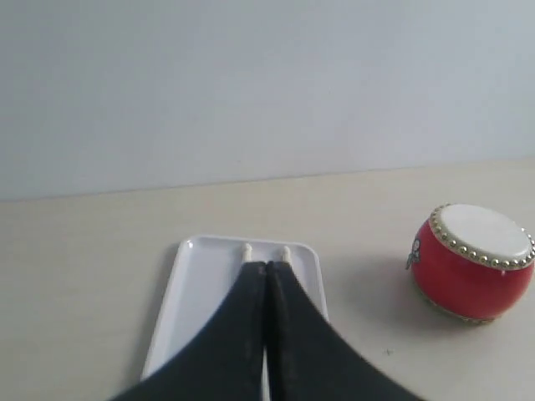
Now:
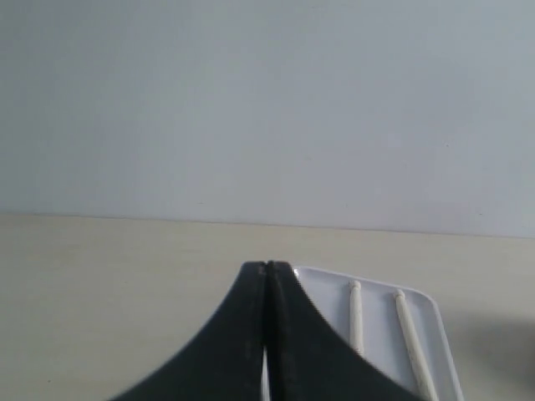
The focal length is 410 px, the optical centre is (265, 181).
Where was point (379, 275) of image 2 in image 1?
[269, 231]
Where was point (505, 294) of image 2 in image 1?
[375, 233]
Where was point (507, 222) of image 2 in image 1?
[382, 159]
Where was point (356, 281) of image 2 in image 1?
[247, 243]
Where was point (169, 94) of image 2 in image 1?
[21, 68]
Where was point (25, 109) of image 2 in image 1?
out of view
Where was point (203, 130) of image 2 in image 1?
[71, 104]
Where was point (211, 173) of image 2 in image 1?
[89, 147]
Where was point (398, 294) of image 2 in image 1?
[284, 251]
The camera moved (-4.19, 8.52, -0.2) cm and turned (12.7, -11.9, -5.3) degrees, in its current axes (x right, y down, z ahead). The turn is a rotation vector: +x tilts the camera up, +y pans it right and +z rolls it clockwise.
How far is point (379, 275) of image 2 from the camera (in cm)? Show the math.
In image 1: (269, 231)
Lens distortion: small
Without the rotation = (269, 231) rotated by (-12.7, 11.9, 5.3) degrees = (349, 334)
Disparity in y = 334 − 275 = 59 px
Pixels from centre = 334 − 181 = 153 px
Depth = (focal length × move down − pixels from centre × move ahead) ÷ disparity = (410 × 8.52 − 153 × (-0.2)) ÷ 59 = (3493.2 − (-30.6)) ÷ 59 = 3523.8 ÷ 59 = 59.7 cm
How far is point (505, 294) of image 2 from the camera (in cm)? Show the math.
In image 1: (375, 233)
Lens distortion: small
Without the rotation = (375, 233) rotated by (-12.7, 11.9, 5.3) degrees = (473, 355)
Disparity in y = 355 − 294 = 61 px
Pixels from centre = 355 − 181 = 174 px
Depth = (focal length × move down − pixels from centre × move ahead) ÷ disparity = (410 × 8.52 − 174 × (-0.2)) ÷ 61 = (3493.2 − (-34.8)) ÷ 61 = 3528 ÷ 61 = 57.8 cm
